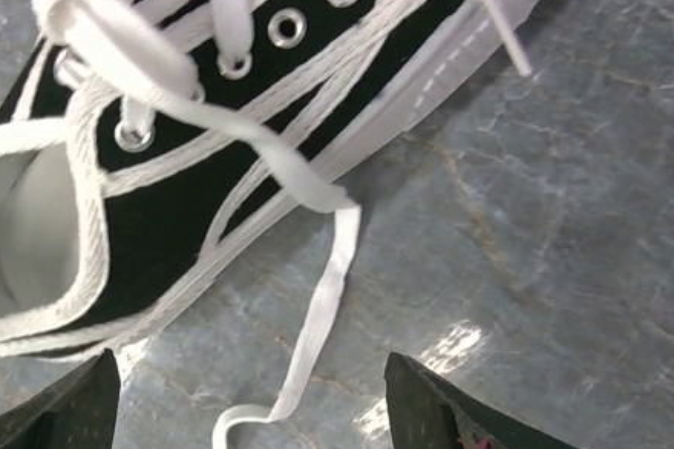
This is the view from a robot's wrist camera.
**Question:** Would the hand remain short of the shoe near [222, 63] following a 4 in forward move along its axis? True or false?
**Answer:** False

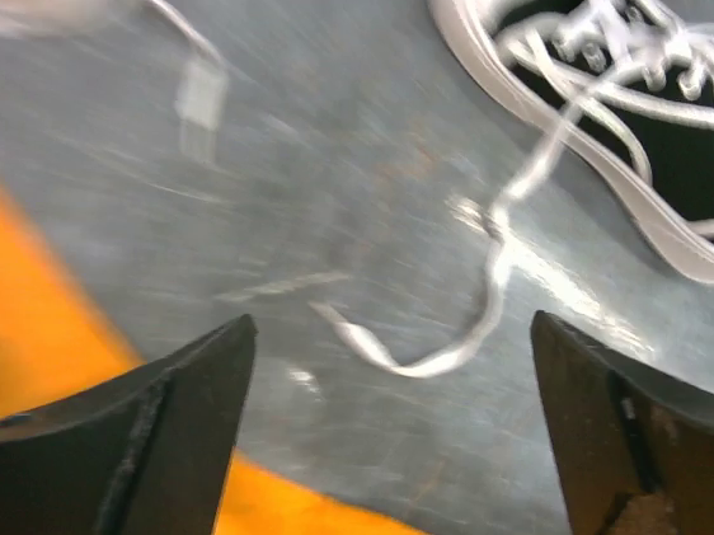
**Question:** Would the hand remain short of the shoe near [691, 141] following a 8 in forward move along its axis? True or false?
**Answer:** False

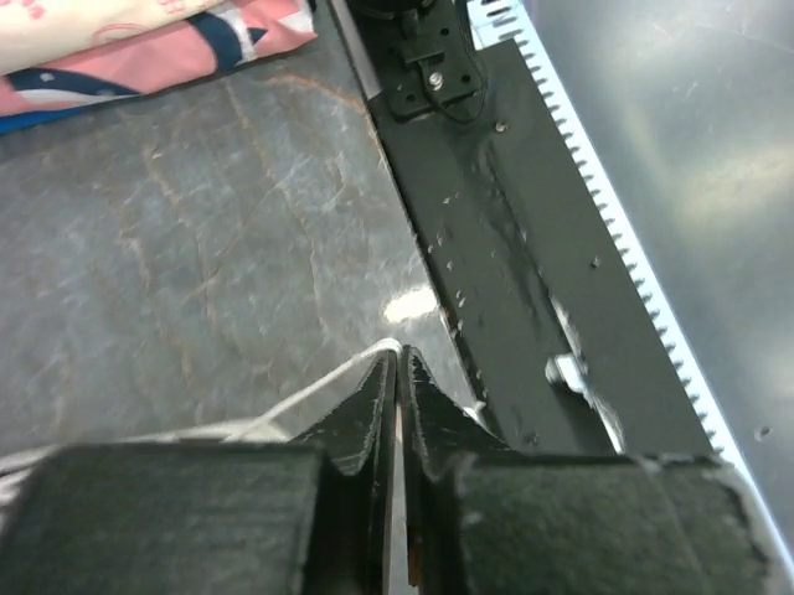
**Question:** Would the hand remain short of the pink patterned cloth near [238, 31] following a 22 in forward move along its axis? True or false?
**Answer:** False

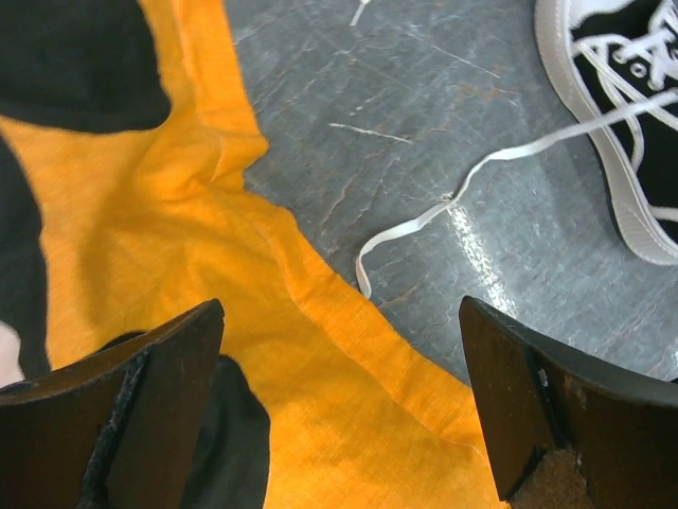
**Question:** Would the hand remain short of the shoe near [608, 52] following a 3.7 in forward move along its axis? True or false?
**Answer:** True

